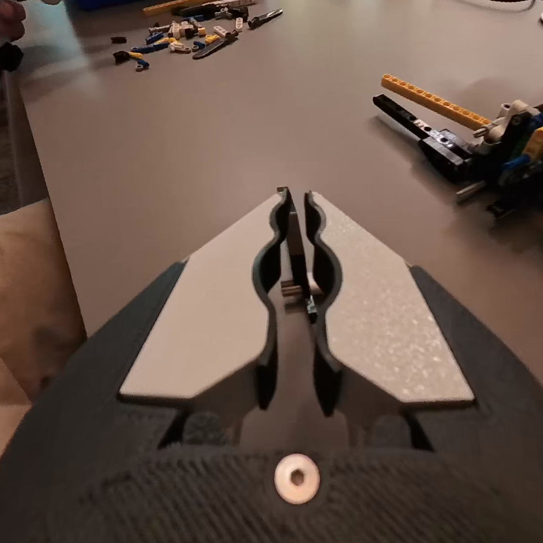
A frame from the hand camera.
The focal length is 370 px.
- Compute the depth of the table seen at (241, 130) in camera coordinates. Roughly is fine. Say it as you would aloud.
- Two hundred ninety-one millimetres.
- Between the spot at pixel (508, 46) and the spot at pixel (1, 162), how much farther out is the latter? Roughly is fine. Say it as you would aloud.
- One thousand eighty-nine millimetres.
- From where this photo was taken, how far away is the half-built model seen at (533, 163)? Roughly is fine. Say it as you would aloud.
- Two hundred two millimetres.
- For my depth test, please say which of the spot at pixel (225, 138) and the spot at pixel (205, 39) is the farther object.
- The spot at pixel (205, 39).
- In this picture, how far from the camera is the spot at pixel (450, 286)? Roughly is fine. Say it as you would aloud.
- One hundred ninety-seven millimetres.
